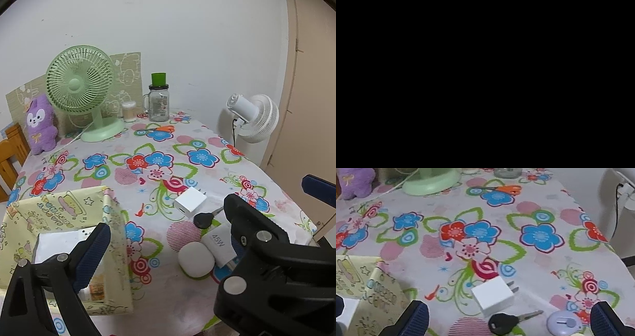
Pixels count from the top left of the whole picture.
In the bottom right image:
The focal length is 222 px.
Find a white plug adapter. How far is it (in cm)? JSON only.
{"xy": [493, 295], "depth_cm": 27.7}
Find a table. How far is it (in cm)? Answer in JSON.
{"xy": [546, 198], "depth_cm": 51.0}
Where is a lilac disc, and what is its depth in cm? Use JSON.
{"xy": [563, 323], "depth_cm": 25.8}
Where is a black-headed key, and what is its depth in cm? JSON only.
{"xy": [507, 322], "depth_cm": 26.8}
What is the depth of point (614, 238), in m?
1.068
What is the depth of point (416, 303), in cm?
10.4
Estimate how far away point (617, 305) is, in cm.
28.3
